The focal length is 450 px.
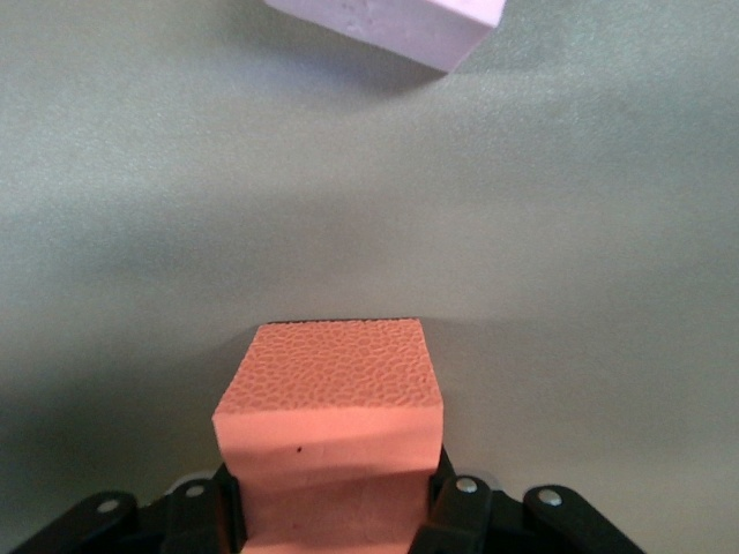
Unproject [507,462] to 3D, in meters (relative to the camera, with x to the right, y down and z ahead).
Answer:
(0.057, 0.077, 0.187)

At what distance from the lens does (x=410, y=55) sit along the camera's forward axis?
14.0cm

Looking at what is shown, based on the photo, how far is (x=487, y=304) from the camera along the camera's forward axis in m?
0.168

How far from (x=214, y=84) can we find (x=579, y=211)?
13.3 cm

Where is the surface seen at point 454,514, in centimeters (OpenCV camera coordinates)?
(1.9, 5.4, 10.1)

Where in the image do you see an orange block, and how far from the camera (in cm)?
(329, 432), 11.4 cm

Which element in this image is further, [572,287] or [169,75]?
[572,287]

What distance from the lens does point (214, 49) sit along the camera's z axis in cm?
14.4

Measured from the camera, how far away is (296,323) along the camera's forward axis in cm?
16.8

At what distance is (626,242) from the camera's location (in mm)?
162

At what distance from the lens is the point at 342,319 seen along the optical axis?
0.169 meters

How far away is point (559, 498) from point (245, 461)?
0.079m

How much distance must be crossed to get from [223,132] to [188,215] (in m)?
0.032

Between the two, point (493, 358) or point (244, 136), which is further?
point (493, 358)

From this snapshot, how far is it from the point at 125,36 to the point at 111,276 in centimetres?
8.2

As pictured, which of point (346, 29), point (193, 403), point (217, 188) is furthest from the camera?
point (193, 403)

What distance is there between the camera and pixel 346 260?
16.3 centimetres

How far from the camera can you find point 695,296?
16.7cm
